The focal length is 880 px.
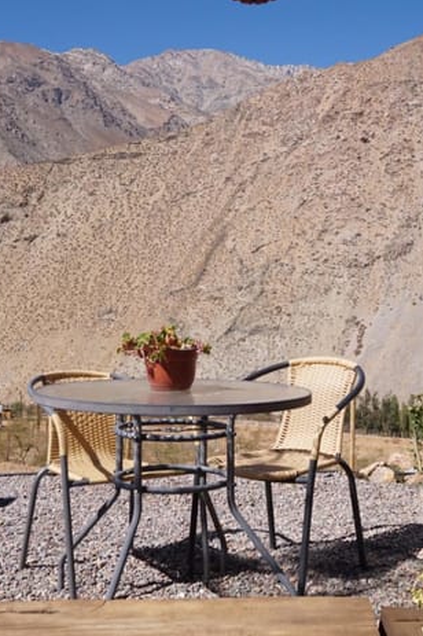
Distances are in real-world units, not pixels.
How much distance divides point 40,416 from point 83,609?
12371 mm

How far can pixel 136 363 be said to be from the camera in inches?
943

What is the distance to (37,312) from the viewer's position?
91.4 feet

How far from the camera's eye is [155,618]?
7.36 ft

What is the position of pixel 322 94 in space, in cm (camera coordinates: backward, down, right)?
(-2994, -772, 381)

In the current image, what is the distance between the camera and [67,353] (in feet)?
85.0

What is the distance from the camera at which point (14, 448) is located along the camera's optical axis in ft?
33.5

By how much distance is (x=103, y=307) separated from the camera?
89.3ft

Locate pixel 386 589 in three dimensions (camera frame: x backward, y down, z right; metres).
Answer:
(-3.45, 1.05, 0.68)

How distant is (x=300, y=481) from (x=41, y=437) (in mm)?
8285

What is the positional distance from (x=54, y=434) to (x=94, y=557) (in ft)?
1.99

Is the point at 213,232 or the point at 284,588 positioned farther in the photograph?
the point at 213,232

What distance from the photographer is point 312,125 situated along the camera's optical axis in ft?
95.0

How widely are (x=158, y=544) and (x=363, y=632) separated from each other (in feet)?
7.56

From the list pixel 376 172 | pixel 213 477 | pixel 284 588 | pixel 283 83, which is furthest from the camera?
pixel 283 83

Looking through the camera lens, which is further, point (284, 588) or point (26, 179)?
point (26, 179)

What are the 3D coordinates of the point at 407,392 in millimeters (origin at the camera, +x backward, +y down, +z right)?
(-19961, 1681, 4445)

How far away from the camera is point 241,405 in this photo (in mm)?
2848

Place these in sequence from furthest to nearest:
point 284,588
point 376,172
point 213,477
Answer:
point 376,172, point 213,477, point 284,588

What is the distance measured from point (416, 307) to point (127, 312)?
8989 mm

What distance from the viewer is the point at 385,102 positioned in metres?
28.0

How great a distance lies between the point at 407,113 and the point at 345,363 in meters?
24.9

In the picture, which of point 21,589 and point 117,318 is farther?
point 117,318
